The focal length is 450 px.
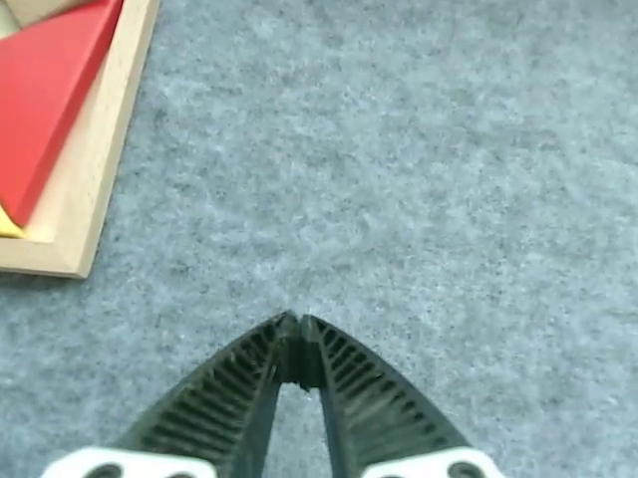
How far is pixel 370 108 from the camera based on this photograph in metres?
0.174

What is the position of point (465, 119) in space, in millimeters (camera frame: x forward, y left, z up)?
(175, -52, 46)

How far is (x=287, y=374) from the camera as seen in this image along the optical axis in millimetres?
115

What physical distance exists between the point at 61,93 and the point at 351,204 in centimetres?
10.9

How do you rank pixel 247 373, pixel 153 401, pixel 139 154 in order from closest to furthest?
pixel 247 373 < pixel 153 401 < pixel 139 154

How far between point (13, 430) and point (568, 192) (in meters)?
0.201

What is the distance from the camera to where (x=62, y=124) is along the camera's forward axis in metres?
0.156

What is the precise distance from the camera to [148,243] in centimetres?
15.4

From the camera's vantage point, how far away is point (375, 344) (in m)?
0.147

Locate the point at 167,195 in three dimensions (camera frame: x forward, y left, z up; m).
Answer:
(0.160, 0.058, 0.016)

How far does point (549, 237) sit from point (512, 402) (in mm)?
59

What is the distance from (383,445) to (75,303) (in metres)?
0.115

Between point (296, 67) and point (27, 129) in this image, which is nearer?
point (27, 129)

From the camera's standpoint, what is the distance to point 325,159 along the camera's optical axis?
0.166 m

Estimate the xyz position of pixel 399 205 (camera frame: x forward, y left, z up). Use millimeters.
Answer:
(162, -25, 12)

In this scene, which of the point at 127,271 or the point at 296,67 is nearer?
the point at 127,271

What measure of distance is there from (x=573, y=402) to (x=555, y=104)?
112 millimetres

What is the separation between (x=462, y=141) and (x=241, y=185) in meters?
0.085

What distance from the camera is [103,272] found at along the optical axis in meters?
0.150

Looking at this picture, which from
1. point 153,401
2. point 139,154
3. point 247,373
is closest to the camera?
point 247,373

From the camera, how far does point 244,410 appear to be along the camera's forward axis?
3.50 inches

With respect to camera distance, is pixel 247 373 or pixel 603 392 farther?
pixel 603 392

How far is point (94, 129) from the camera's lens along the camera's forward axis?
155 millimetres
